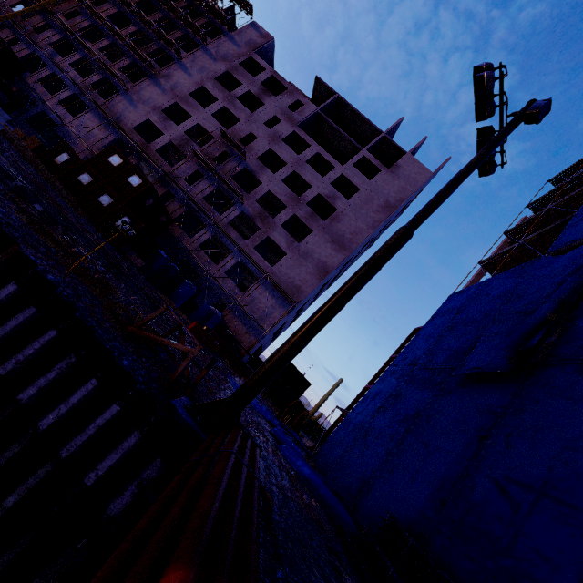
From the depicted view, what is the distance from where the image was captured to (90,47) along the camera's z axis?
110ft

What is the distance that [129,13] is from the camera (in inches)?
1487

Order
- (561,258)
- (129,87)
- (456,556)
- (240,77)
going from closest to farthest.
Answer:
(456,556) < (561,258) < (129,87) < (240,77)

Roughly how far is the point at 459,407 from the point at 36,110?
47628mm

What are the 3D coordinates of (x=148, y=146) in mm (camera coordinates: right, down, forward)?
(-16002, -16308, 32719)

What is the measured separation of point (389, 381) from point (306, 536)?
14.5 metres

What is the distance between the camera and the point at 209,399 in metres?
7.75

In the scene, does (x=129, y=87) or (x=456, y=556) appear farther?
(x=129, y=87)

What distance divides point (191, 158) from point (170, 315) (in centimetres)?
2304

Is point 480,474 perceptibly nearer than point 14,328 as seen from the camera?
No

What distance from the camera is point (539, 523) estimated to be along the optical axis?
5.89m

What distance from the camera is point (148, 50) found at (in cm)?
3641

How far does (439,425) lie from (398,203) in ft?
93.6

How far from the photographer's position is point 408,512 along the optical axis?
8.82m

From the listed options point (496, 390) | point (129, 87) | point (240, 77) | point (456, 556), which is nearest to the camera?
point (456, 556)

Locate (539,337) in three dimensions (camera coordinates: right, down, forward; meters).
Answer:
(7.97, 1.48, 9.36)

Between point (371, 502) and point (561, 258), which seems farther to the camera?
point (561, 258)

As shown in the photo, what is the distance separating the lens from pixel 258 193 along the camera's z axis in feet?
107

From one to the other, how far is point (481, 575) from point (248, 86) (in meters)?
44.7

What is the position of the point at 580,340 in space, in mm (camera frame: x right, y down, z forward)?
(8736, 1472, 8805)

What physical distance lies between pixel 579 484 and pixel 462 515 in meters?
2.75

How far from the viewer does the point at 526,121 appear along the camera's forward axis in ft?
25.0

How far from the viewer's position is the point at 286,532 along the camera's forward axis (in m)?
4.72
